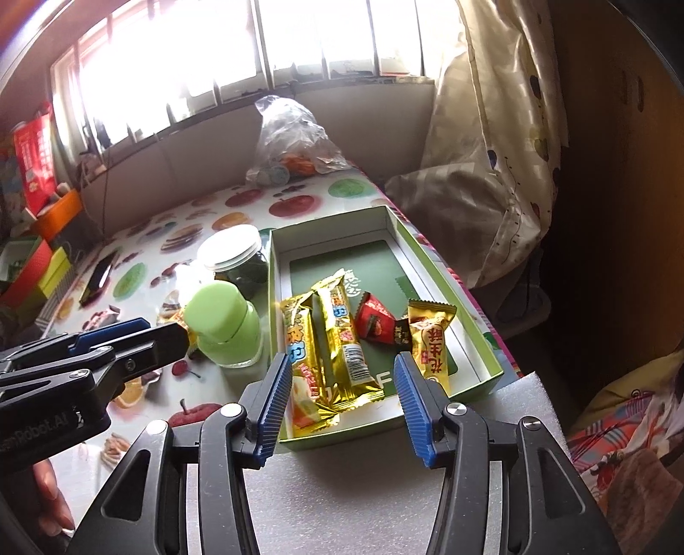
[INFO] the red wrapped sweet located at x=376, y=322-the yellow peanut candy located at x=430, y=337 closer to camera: yellow peanut candy
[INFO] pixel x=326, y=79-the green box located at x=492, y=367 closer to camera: green box located at x=492, y=367
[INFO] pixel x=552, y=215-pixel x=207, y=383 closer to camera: pixel x=207, y=383
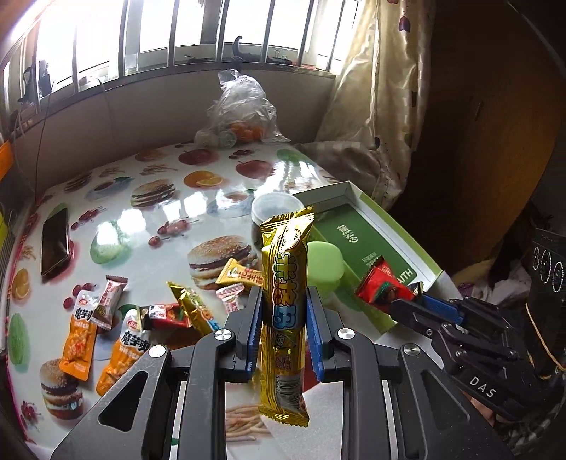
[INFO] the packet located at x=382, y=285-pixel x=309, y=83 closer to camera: packet located at x=382, y=285
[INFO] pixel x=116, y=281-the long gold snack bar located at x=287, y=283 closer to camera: long gold snack bar located at x=287, y=283
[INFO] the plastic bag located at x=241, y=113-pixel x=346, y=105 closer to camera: plastic bag located at x=241, y=113
